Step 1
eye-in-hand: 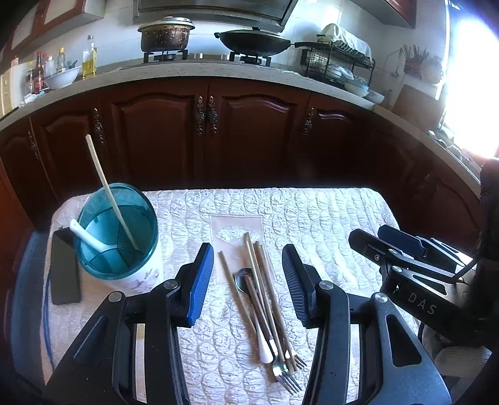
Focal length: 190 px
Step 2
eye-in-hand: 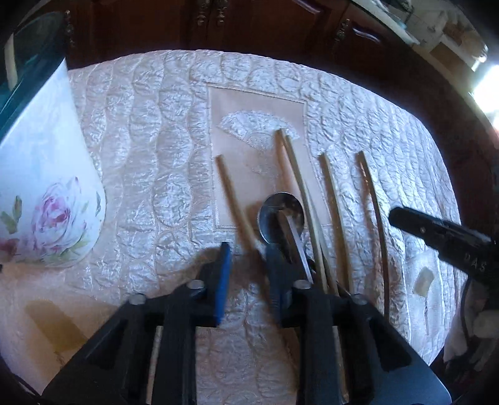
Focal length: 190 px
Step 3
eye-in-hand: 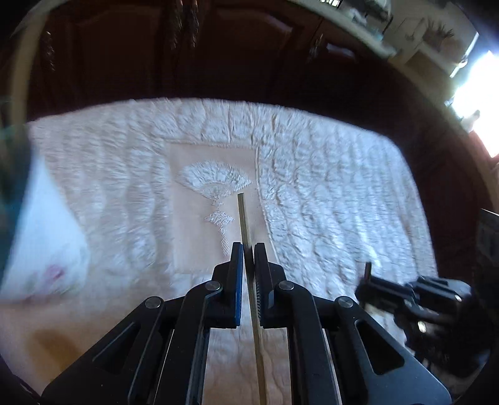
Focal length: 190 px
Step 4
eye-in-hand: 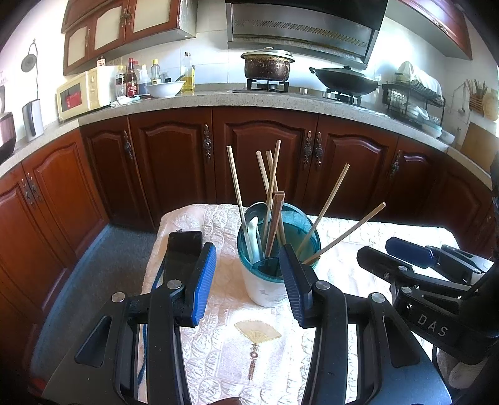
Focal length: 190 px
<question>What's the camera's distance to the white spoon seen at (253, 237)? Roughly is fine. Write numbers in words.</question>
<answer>two hundred seventy-eight millimetres</answer>
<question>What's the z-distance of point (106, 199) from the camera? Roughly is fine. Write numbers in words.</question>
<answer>nine hundred forty-nine millimetres</answer>
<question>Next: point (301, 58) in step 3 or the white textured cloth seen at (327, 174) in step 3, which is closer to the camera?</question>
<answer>the white textured cloth seen at (327, 174) in step 3</answer>
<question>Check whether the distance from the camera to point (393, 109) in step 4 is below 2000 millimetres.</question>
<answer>yes</answer>
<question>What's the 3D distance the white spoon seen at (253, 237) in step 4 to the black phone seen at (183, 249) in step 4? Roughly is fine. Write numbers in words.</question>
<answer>one hundred sixty-five millimetres</answer>
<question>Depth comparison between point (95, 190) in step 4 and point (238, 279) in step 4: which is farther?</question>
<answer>point (95, 190) in step 4</answer>
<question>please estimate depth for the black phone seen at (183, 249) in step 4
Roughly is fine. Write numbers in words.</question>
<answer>three hundred sixty millimetres</answer>
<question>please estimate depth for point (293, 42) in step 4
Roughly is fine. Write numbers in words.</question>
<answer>seven hundred ninety-eight millimetres</answer>
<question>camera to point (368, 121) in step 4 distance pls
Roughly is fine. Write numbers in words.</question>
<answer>five hundred seventy-five millimetres</answer>
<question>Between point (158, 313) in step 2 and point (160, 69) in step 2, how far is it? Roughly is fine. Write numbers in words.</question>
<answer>one hundred eighty-seven millimetres</answer>
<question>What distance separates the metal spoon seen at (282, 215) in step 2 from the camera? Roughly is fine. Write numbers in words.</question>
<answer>one hundred thirty-nine millimetres</answer>
